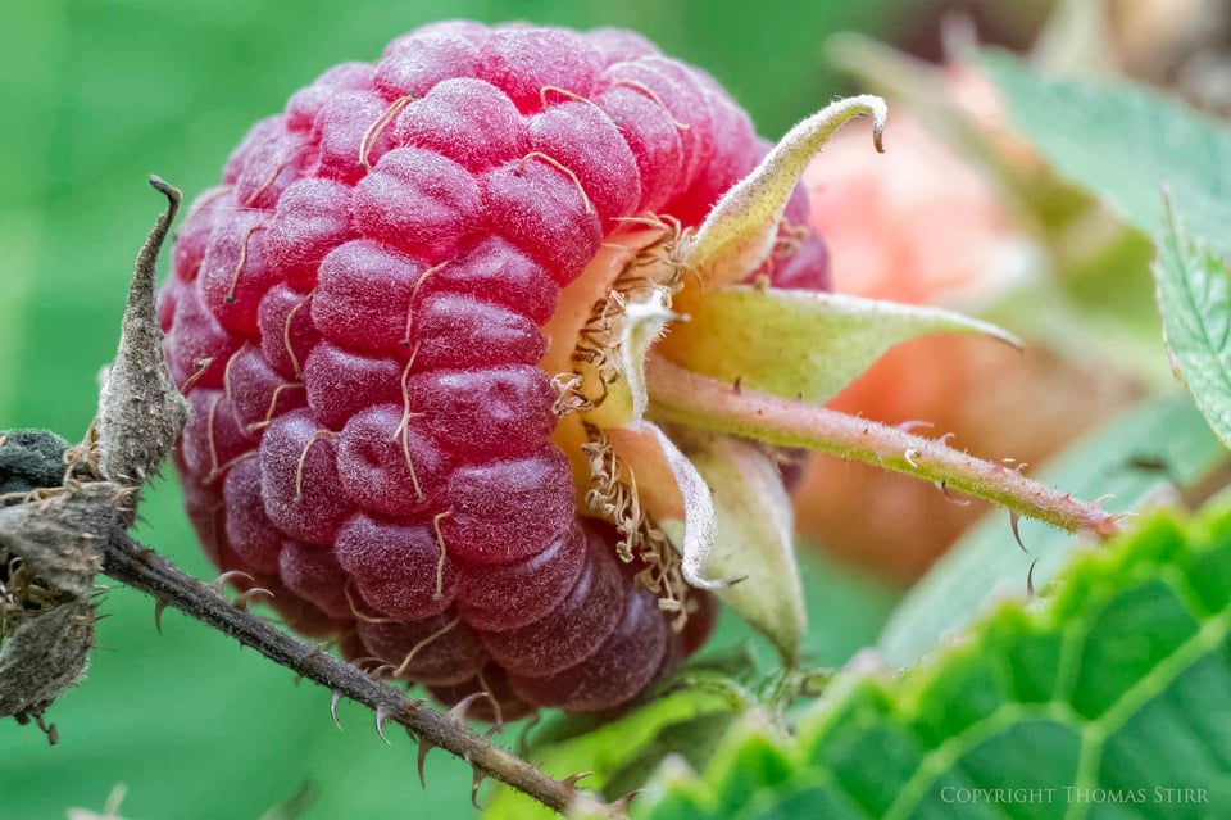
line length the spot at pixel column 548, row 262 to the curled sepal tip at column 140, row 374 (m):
0.012
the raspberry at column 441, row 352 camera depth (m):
0.054
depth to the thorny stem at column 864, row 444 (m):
0.058
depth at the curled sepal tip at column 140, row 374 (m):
0.052
